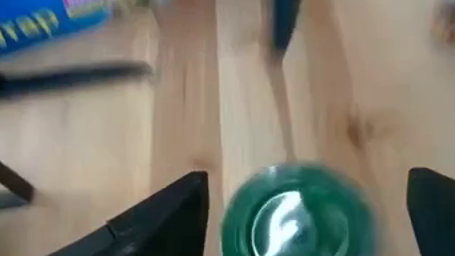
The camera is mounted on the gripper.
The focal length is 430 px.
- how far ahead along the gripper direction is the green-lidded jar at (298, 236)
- 0.006 m ahead.
